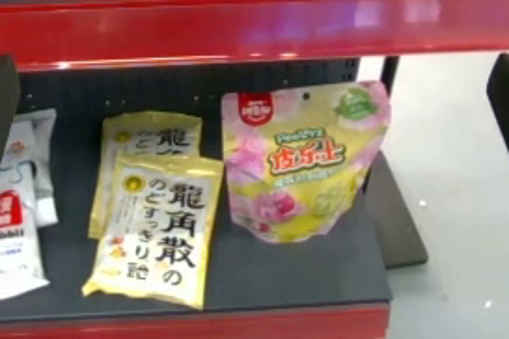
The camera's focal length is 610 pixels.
**Question:** Give your best guess for how wide the yellow packet located at (153, 246) is. Use inches.
**Answer:** approx. 5 inches

